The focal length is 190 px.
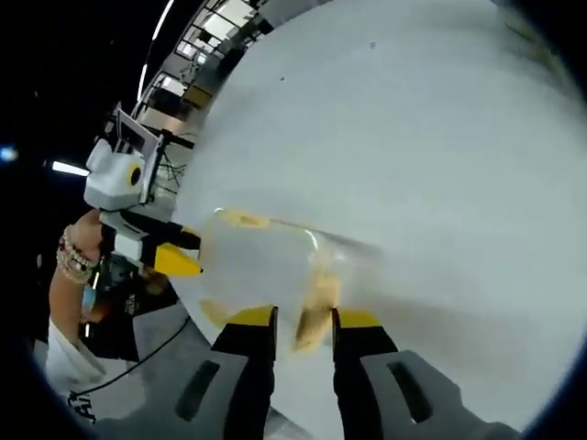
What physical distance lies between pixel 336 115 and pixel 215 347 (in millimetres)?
269

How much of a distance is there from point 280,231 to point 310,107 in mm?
196

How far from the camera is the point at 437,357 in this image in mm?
105

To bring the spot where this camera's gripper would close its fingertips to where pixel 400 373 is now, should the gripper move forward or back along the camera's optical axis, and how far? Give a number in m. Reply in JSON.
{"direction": "back", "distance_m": 0.078}

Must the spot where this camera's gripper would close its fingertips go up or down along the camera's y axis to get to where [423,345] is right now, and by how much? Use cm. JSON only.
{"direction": "down", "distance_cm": 4.9}

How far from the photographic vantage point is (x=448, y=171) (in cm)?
13.5

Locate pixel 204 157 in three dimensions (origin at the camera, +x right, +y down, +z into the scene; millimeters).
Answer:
(-293, -203, 519)

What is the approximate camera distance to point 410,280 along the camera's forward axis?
0.142 m

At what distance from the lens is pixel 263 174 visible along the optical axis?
29.7cm

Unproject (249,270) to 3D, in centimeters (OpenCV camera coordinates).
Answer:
(-7.6, 7.0, 27.4)

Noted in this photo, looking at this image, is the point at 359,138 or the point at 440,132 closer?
the point at 440,132

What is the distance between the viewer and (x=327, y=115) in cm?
23.9

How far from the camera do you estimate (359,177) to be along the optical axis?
192 mm

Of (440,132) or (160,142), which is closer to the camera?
(440,132)

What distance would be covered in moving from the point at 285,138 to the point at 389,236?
21.4 centimetres

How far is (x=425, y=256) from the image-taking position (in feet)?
0.454

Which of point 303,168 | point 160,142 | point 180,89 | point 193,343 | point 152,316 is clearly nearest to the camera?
point 303,168

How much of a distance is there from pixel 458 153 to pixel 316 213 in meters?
0.166

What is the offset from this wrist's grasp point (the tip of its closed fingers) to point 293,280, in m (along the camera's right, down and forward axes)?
(-0.019, 0.010, 0.092)

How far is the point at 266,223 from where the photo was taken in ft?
0.878

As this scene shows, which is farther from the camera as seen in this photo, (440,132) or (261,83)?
(261,83)

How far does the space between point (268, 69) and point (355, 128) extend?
420 mm

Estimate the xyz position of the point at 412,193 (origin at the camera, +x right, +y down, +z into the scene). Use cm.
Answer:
(10.1, -2.7, 15.5)

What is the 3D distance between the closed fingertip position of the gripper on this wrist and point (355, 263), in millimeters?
67

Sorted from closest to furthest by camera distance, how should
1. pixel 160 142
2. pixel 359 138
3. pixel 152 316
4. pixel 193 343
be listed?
pixel 359 138
pixel 193 343
pixel 152 316
pixel 160 142

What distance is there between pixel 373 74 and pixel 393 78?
3.5 cm

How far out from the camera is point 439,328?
11.4 cm
